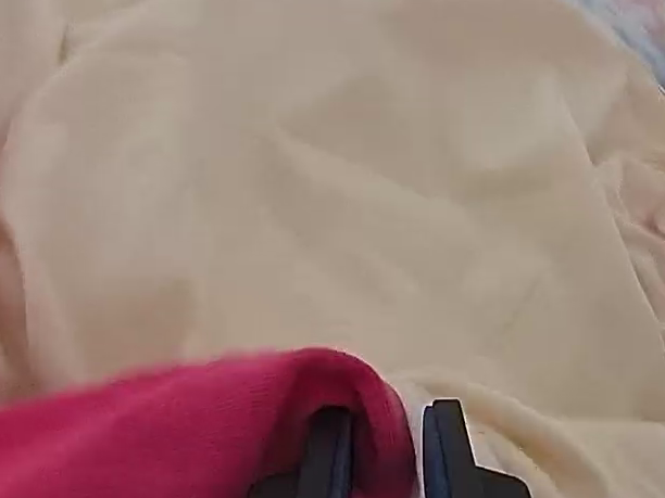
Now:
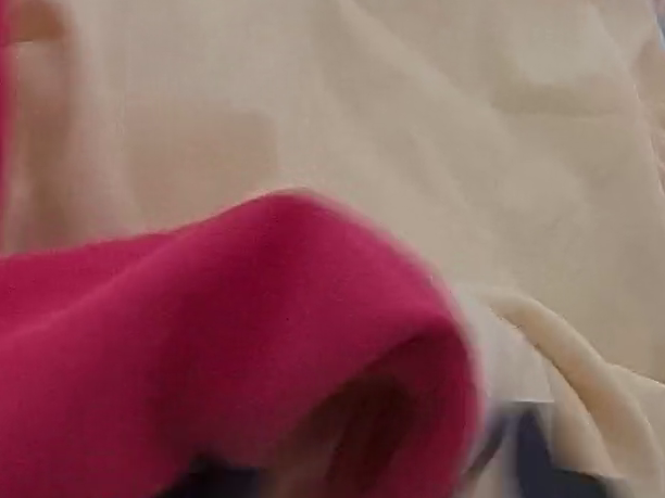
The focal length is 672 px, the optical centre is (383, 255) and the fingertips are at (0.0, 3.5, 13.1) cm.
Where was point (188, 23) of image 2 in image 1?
[115, 212]
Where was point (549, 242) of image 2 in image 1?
[519, 318]
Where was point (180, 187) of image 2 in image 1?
[122, 348]
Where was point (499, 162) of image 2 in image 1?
[462, 253]
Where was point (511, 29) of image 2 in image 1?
[458, 123]
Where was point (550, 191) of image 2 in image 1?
[515, 270]
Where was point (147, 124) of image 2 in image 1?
[94, 300]
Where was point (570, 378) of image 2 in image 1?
[518, 440]
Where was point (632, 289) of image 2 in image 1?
[605, 343]
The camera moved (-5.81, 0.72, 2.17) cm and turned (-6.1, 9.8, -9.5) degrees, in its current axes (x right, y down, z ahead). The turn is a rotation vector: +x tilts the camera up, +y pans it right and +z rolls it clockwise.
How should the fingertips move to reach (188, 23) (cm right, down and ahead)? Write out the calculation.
In image 1: (115, 212)
Lens distortion: large, but it mostly cancels out here
Without the rotation = (115, 212) rotated by (6.1, -9.8, 9.5) degrees = (-16, 74)
Parallax in x = -16 - 188 = -204 px
Pixels from centre = -16 - 383 = -399 px
Depth = (focal length * move right - pixels from centre * move ahead) / parallax = (672 * (-5.81) - (-399) * 2.17) / (-204) = (-3904.32 - (-865.83)) / (-204) = -3038.49 / (-204) = 14.9 cm
Right of the camera ~ -4.7 cm
Down from the camera ~ -5.6 cm
From the fingertips = (right, down, depth) - fingertips = (-4.7, -5.6, 14.9) - (0.0, 3.5, 13.1) = (-4.7, -9.1, 1.8) cm
If I closed now, would that point be between the fingertips? no
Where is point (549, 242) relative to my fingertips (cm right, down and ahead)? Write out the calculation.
In image 1: (519, 318)
Lens distortion: small
Without the rotation = (519, 318) rotated by (6.1, -9.8, 9.5) degrees = (396, 258)
Parallax in x = 396 - 549 = -153 px
Pixels from centre = 396 - 383 = 13 px
Depth = (focal length * move right - pixels from centre * move ahead) / parallax = (672 * (-5.81) - 13 * 2.17) / (-153) = (-3904.32 - 28.21) / (-153) = -3932.53 / (-153) = 25.7 cm
Right of the camera ~ 6.5 cm
Down from the camera ~ -0.5 cm
From the fingertips = (right, down, depth) - fingertips = (6.5, -0.5, 25.7) - (0.0, 3.5, 13.1) = (6.5, -4.0, 12.6) cm
If I closed now, would that point be between the fingertips? no
